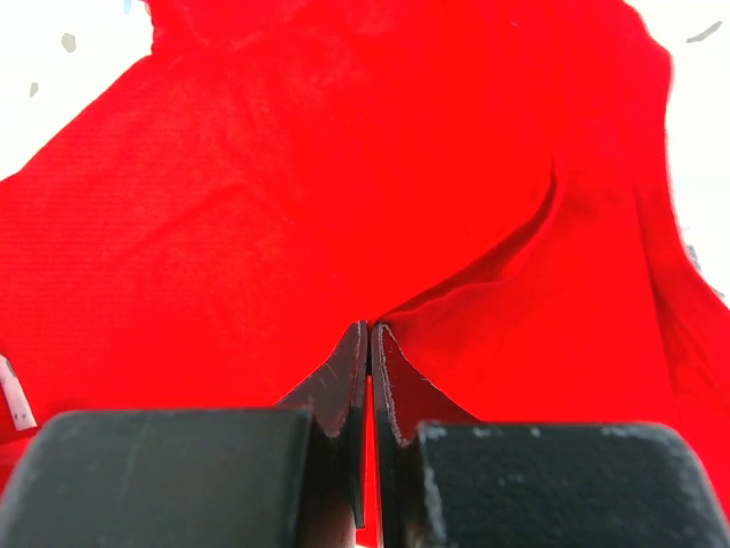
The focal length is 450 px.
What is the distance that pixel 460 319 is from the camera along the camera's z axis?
0.259 metres

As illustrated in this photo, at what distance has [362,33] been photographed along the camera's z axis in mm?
240

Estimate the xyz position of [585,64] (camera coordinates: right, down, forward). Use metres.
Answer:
(0.096, -0.098, 0.202)

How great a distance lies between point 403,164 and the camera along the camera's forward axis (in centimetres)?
24.5

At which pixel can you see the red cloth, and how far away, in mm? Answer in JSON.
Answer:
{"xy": [286, 228], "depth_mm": 287}

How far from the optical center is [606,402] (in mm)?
232

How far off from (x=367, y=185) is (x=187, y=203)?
14.6cm

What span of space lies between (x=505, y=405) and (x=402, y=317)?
0.260 feet

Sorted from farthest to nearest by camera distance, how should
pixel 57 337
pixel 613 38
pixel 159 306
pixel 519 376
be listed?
pixel 57 337 → pixel 159 306 → pixel 519 376 → pixel 613 38

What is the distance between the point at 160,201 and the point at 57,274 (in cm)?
15.7

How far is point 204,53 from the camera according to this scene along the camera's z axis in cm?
28.8

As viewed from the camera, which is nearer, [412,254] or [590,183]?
[590,183]

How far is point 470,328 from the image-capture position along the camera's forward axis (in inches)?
10.17

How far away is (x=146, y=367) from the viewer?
0.368 meters

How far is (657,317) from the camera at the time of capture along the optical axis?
0.706ft

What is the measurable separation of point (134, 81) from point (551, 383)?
34.5cm

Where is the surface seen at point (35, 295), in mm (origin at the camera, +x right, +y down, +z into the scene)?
(-324, 13, 425)

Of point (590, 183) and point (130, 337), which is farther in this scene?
point (130, 337)
